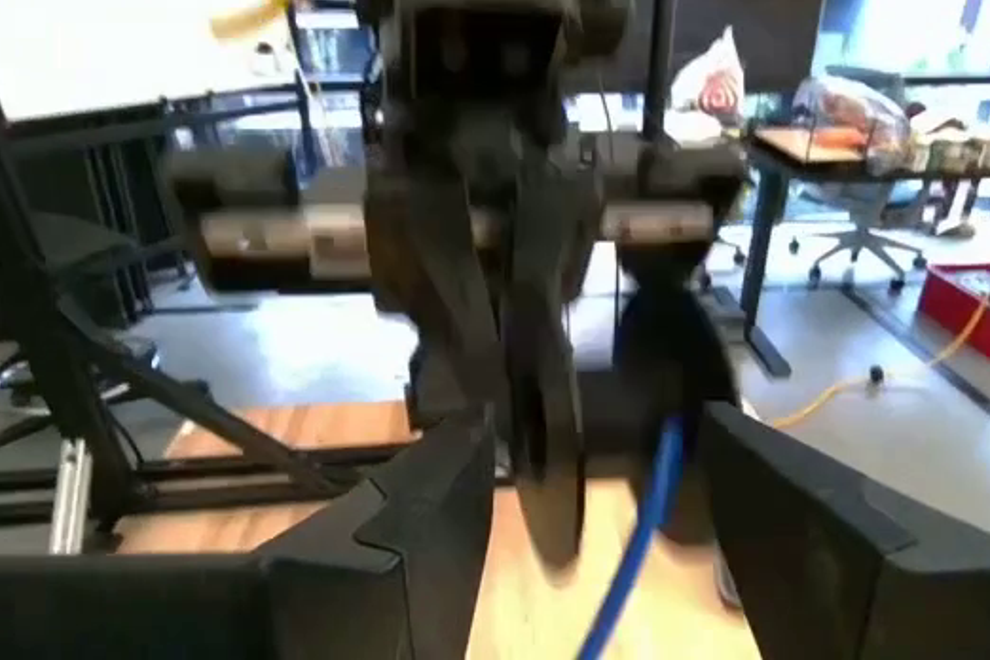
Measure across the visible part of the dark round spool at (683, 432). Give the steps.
Real size ≈ 5.8 cm
Opposite edges: (665, 290), (697, 543)
Size in pixels = sqrt((697 - 665)^2 + (543 - 290)^2) = 255 px
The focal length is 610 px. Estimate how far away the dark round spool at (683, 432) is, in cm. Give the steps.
Depth = focal length * real size / size in pixels = 610 * 5.8 / 255 = 13.9 cm
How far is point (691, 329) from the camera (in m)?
0.135
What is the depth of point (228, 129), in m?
2.843
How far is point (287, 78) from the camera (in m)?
2.994
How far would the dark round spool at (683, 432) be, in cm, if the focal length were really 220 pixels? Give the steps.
Depth = focal length * real size / size in pixels = 220 * 5.8 / 255 = 5.0 cm
